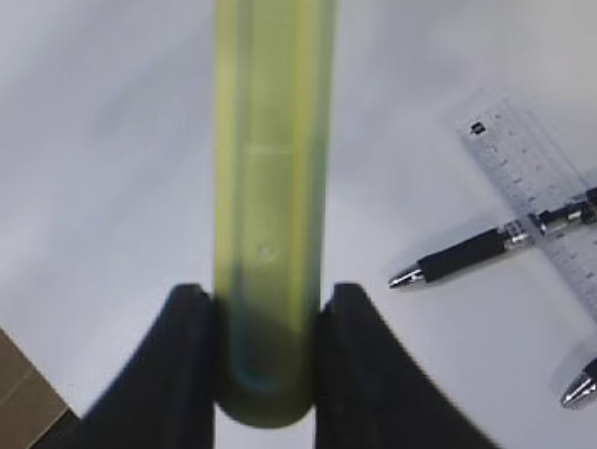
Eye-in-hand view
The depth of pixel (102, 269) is 16.4in.
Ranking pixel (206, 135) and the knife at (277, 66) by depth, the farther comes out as pixel (206, 135).
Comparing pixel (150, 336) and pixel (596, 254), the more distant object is pixel (596, 254).
